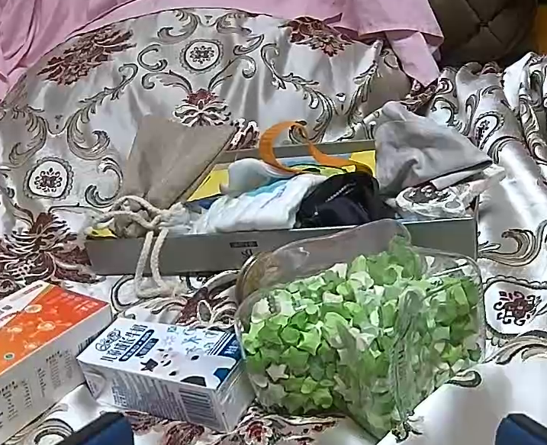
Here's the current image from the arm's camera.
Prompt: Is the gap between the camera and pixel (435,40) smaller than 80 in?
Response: yes

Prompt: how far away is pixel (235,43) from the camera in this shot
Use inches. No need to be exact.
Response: 32 in

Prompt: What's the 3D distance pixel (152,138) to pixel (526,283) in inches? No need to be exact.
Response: 14 in

